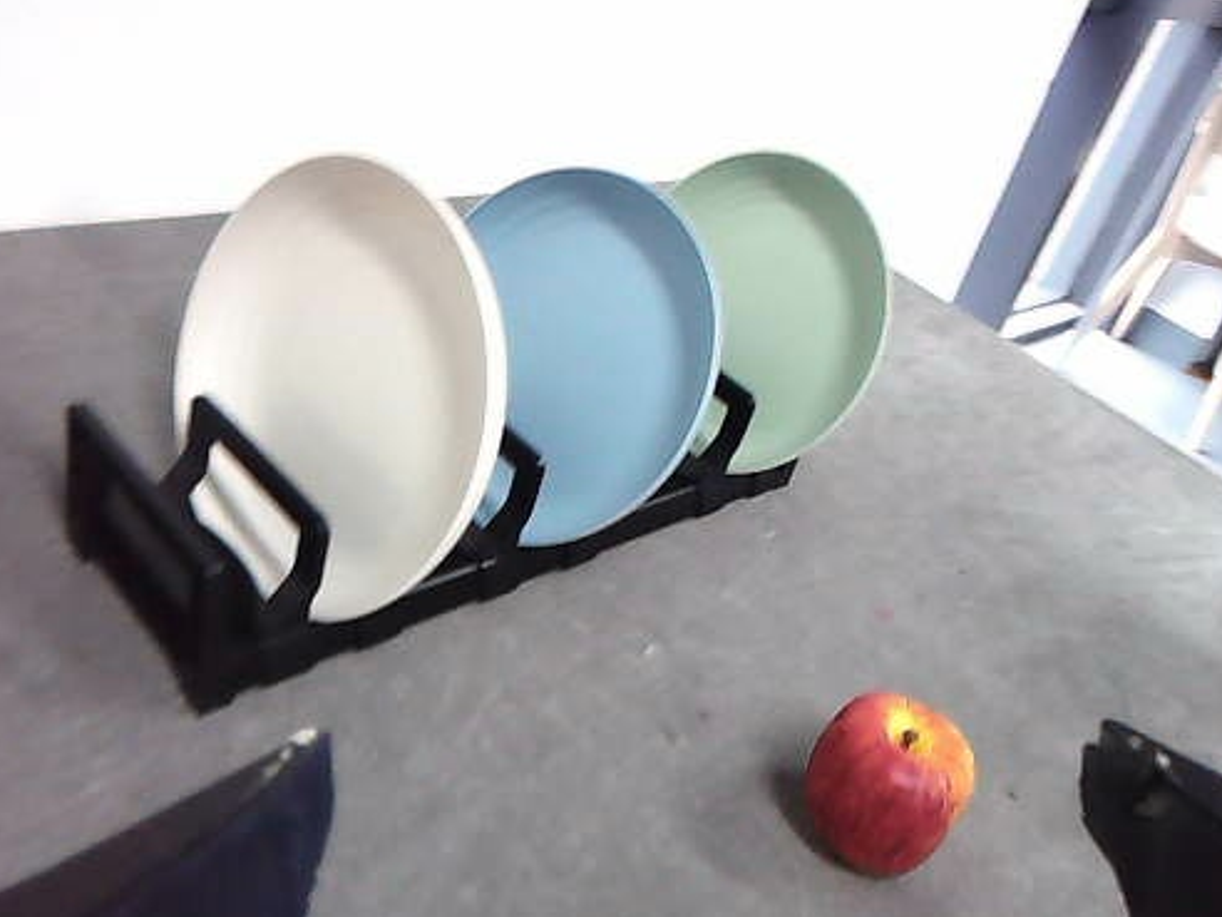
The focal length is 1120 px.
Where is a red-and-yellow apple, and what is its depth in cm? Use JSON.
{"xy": [890, 781], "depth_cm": 47.5}
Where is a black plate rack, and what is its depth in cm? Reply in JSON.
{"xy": [175, 590], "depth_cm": 46.5}
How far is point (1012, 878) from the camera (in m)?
0.532
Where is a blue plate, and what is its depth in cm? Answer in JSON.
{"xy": [599, 349], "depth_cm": 58.9}
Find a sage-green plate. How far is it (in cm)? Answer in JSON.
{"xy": [781, 301], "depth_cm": 70.1}
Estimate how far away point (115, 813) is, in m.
0.423
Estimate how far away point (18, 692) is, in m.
0.452
